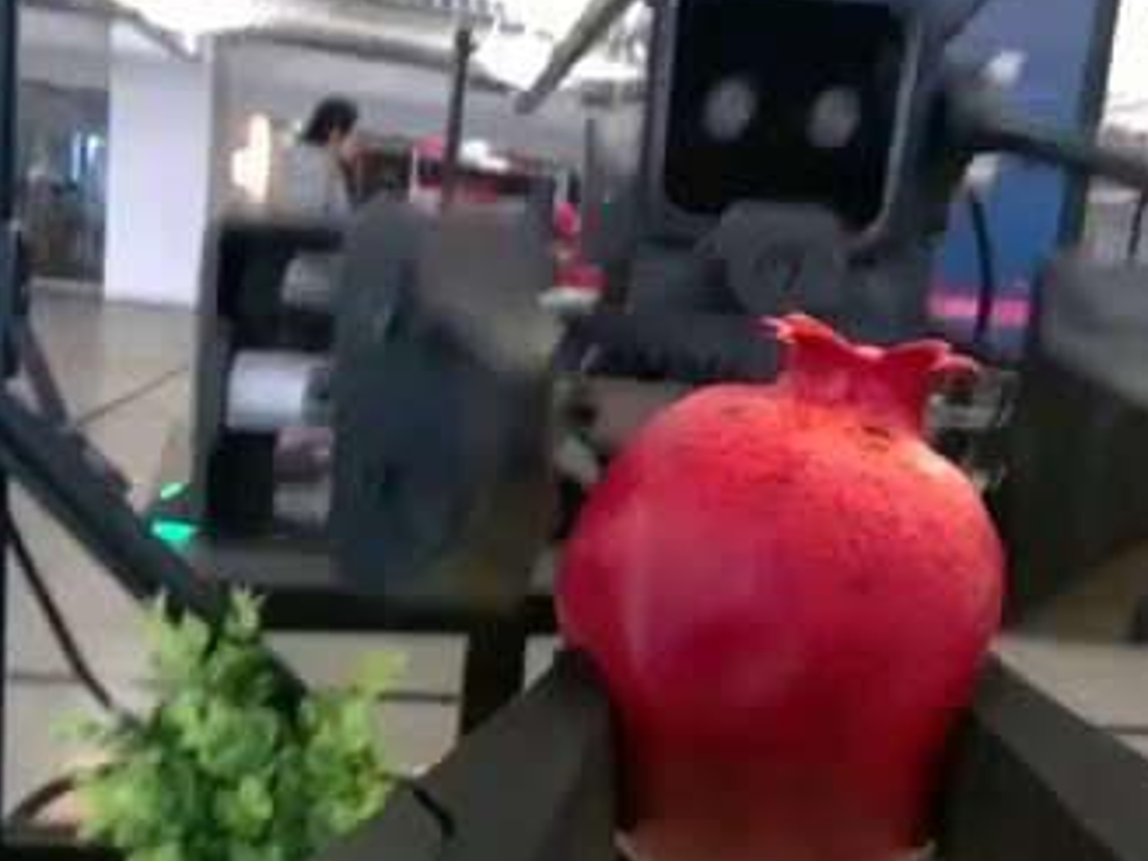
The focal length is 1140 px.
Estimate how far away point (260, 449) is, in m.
0.193
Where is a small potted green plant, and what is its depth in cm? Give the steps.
Location: (225, 782)
Edge pixels: (85, 759), (383, 759)
Apparent size = 383 − 85 = 298 px
Real size ≈ 10.1 cm
Distance = focal length × real size / apparent size = 1140 × 10.1 / 298 = 38.6 cm
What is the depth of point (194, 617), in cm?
40.4
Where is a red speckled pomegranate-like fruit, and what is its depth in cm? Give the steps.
Location: (785, 568)
Edge pixels: (561, 566), (983, 649)
Apparent size = √((983 − 561)² + (649 − 566)²) = 430 px
Real size ≈ 3.5 cm
Distance = focal length × real size / apparent size = 1140 × 3.5 / 430 = 9.3 cm
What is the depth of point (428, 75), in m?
4.387
